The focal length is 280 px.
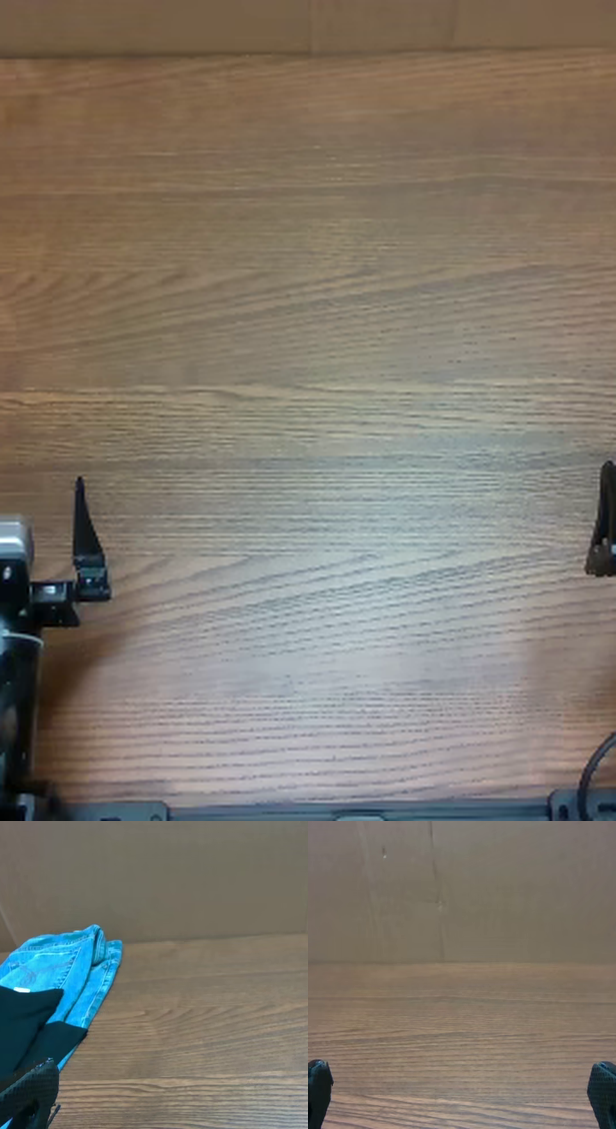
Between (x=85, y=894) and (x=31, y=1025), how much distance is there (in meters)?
0.32

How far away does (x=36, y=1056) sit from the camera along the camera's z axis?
35.1 cm

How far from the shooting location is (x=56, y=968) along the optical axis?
510mm

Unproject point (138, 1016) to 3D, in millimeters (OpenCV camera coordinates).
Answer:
(-20, 59, 402)

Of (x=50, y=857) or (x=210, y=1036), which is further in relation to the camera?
(x=50, y=857)

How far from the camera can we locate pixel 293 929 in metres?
0.57

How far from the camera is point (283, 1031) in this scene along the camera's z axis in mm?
329

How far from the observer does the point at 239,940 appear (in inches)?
22.58

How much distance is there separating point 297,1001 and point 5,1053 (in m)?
0.38

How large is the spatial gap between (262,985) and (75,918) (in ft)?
1.41

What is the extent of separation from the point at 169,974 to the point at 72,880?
0.29 metres

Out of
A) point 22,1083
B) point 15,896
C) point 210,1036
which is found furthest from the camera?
point 15,896

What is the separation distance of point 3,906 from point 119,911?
25.5 centimetres

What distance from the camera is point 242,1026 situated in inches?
13.69

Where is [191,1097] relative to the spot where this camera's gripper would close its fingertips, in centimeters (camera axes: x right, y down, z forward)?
(2.5, 8.8, 17.9)

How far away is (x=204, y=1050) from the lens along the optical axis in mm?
324

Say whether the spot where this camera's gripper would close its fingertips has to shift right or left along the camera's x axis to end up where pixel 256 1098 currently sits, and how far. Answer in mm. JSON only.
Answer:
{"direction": "right", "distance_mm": 87}

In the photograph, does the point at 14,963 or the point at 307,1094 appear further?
the point at 14,963

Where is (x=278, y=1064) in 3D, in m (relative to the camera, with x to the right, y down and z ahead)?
(0.136, 0.098, 0.287)

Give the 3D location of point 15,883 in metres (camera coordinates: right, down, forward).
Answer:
(-0.284, -0.190, 0.620)

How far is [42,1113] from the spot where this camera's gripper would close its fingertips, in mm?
48

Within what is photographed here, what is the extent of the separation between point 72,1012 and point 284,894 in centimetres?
45.5

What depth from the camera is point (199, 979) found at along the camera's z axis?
1.518 ft

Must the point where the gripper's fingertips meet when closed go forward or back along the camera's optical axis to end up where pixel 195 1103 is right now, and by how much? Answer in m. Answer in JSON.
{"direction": "forward", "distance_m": 0.172}

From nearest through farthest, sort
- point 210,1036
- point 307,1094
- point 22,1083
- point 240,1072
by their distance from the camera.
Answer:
point 22,1083
point 307,1094
point 240,1072
point 210,1036

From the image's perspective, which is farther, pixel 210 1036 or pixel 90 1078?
pixel 210 1036

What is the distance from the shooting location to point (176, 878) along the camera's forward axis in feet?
1.83
